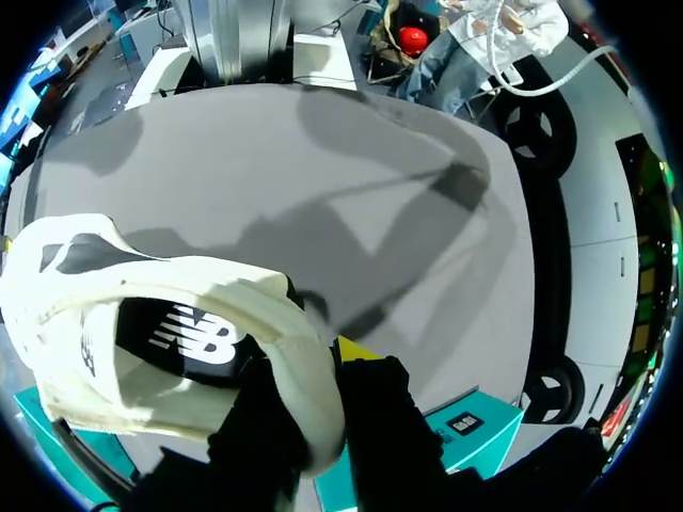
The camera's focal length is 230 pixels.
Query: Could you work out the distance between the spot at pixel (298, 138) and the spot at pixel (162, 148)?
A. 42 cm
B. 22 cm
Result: B
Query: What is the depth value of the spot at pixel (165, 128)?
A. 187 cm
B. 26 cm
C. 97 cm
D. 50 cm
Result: B
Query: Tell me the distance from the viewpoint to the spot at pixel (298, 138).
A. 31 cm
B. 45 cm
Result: A
